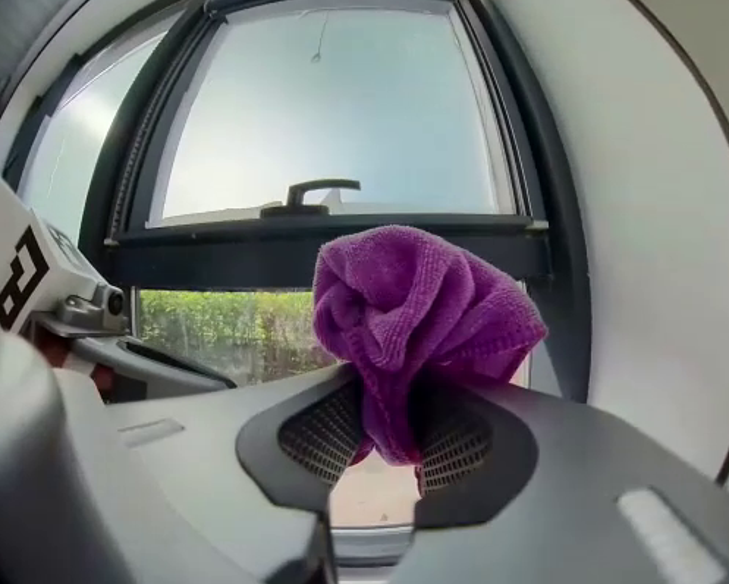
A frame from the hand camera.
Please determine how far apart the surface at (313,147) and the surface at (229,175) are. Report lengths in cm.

It comes to 17.9 cm.

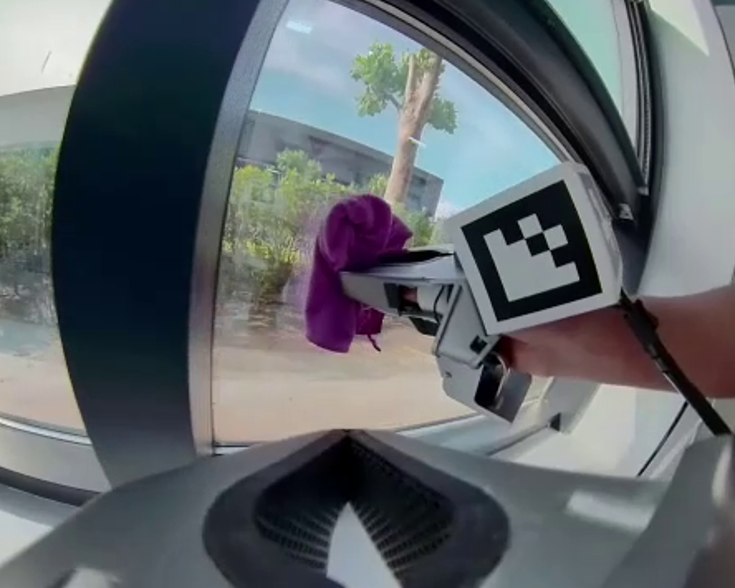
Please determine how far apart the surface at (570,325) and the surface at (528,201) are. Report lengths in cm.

It comes to 7.9 cm.

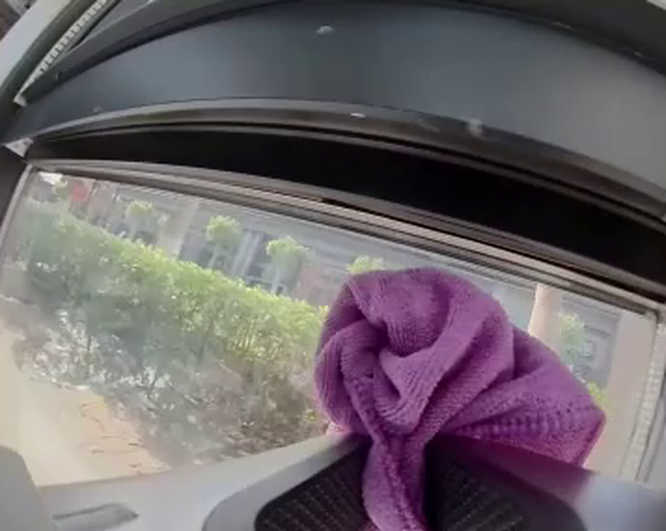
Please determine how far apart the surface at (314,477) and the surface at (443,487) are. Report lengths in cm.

It comes to 4.5 cm.

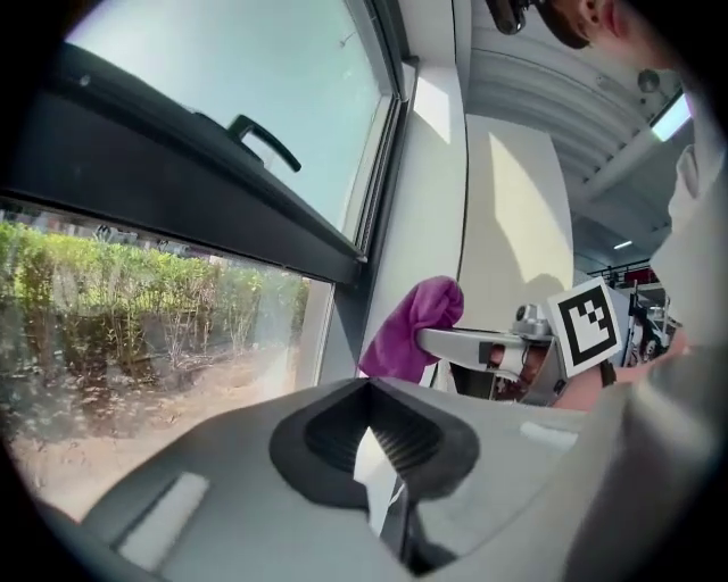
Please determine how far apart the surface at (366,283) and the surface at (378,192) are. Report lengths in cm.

It comes to 30.6 cm.

